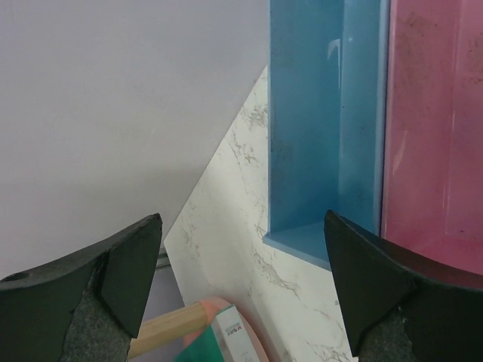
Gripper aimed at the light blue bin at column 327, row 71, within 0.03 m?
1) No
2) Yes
1
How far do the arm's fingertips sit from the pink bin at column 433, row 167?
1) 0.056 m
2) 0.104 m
2
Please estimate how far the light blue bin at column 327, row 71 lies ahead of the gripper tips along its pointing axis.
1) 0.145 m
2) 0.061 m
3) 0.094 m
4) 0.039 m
3
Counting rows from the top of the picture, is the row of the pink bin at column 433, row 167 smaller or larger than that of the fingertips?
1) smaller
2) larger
1
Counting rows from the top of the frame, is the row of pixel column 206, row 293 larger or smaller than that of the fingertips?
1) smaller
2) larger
2
